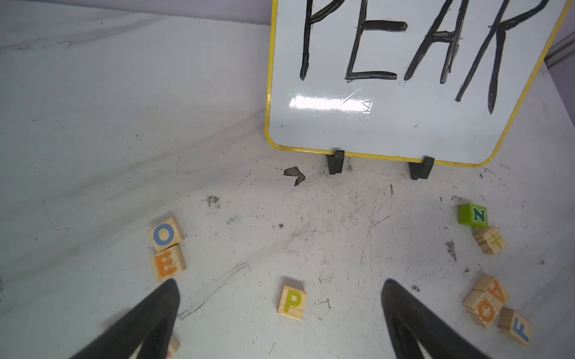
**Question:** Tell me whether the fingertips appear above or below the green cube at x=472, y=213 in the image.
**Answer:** Below

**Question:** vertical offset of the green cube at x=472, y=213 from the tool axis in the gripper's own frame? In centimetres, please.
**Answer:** Down: 9.4 cm

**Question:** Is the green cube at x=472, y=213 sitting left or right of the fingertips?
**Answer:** Right

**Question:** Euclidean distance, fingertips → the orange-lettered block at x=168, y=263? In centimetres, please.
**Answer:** 20.0 cm

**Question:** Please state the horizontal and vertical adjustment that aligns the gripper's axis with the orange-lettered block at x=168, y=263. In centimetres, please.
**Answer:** Left: 13.4 cm, down: 10.4 cm

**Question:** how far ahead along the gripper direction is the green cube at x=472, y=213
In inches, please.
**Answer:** 7.2 in

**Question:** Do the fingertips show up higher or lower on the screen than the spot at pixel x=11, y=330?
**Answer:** Higher

